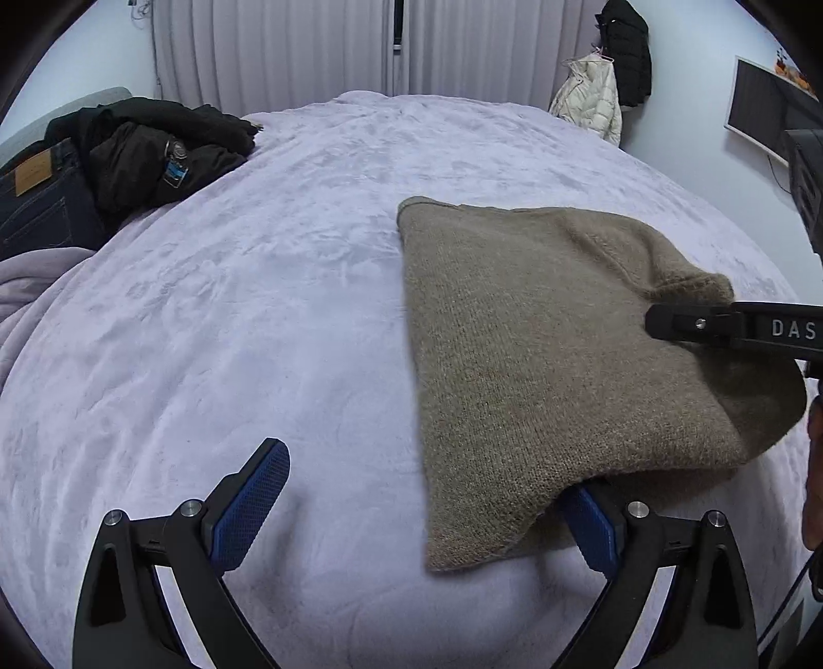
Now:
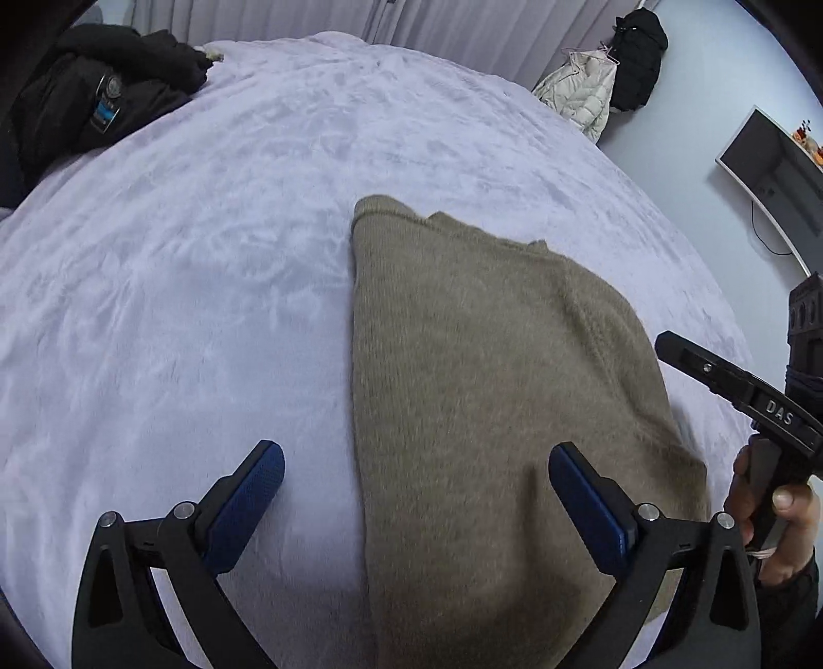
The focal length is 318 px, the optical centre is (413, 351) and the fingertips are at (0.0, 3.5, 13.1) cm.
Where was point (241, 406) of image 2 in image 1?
[320, 329]
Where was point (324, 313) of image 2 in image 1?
[382, 272]
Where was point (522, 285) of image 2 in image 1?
[534, 233]
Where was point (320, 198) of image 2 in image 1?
[370, 208]
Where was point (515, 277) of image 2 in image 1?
[527, 229]
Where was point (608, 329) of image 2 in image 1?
[612, 239]
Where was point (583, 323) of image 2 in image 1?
[588, 241]
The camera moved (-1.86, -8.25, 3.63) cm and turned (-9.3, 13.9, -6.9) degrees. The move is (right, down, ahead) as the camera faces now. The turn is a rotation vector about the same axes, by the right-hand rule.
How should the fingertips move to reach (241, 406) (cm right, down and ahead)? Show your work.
Same point in image 1: (320, 329)
Lens distortion: large, but it mostly cancels out here
With the camera's turn undone = (320, 329) rotated by (9.3, -13.9, 6.9) degrees = (231, 253)
Disparity in y = 253 - 406 = -153 px
Pixels from centre = 253 - 351 = -98 px
Depth = (focal length * move down - pixels from centre * move ahead) / disparity = (318 * (-8.25) - (-98) * 3.63) / (-153) = (-2623.5 - (-355.74)) / (-153) = -2267.76 / (-153) = 14.8 cm
Right of the camera ~ -9.1 cm
Down from the camera ~ 2.9 cm
Offset = (right, down, depth) - fingertips = (-9.1, 2.9, 14.8) - (0.0, 3.5, 13.1) = (-9.1, -0.6, 1.7) cm
Is that point where the fingertips would close? no
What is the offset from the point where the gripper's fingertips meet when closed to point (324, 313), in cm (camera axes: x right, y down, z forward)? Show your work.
Same point in image 1: (382, 272)
Lens distortion: small
With the camera's turn undone = (382, 272) rotated by (9.3, -13.9, 6.9) degrees = (311, 200)
Disparity in y = 200 - 313 = -113 px
Pixels from centre = 200 - 351 = -151 px
Depth = (focal length * move down - pixels from centre * move ahead) / disparity = (318 * (-8.25) - (-151) * 3.63) / (-113) = (-2623.5 - (-548.13)) / (-113) = -2075.37 / (-113) = 18.4 cm
Right of the camera ~ -5.3 cm
Down from the camera ~ -2.3 cm
Offset = (right, down, depth) - fingertips = (-5.3, -2.3, 18.4) - (0.0, 3.5, 13.1) = (-5.3, -5.8, 5.3) cm
Is that point where the fingertips would close? no
